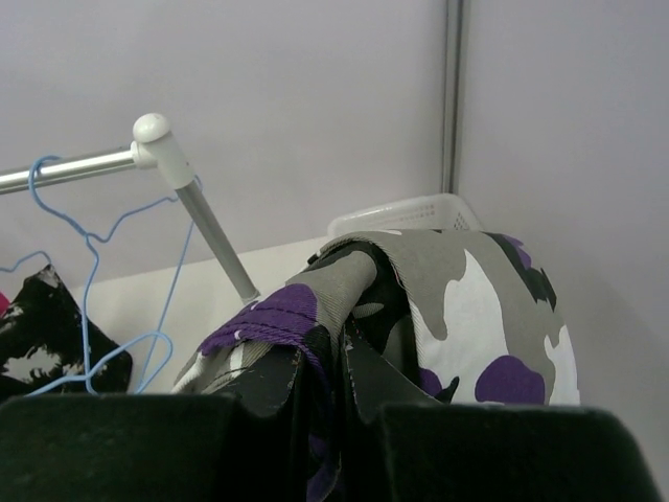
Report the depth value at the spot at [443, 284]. 15 cm
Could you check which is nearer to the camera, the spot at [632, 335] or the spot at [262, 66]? the spot at [632, 335]
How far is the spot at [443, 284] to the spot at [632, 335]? 36 cm
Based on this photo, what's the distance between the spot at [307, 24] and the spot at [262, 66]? 10 cm
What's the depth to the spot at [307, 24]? 63 cm
